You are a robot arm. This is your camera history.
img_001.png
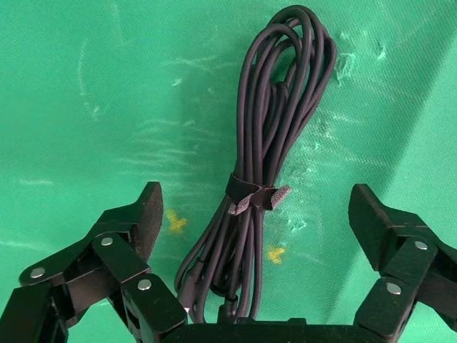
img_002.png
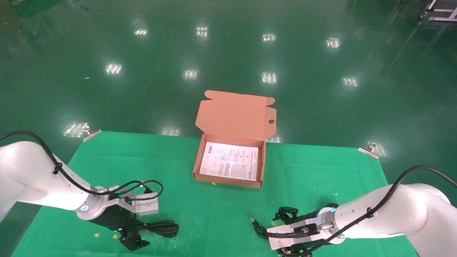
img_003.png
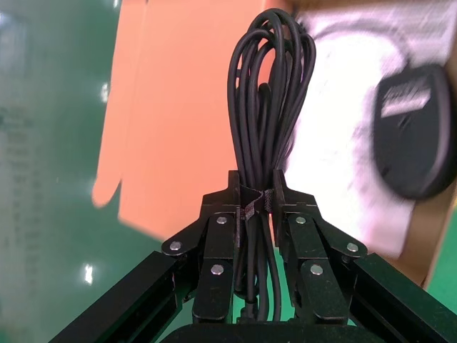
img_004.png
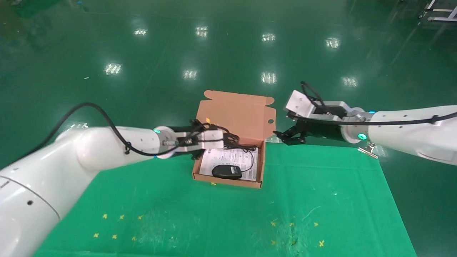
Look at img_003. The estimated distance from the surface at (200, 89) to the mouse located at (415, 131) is 21 centimeters.
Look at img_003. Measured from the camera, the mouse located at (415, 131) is 22 centimeters away.
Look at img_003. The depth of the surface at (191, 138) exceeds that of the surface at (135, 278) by 25 centimeters.
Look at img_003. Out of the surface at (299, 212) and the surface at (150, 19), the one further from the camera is the surface at (150, 19).
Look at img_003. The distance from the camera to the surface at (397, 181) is 23 centimeters.
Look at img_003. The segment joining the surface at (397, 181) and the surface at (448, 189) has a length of 4 centimeters.
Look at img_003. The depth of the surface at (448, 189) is 22 centimeters.
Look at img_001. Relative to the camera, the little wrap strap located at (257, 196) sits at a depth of 16 centimeters.
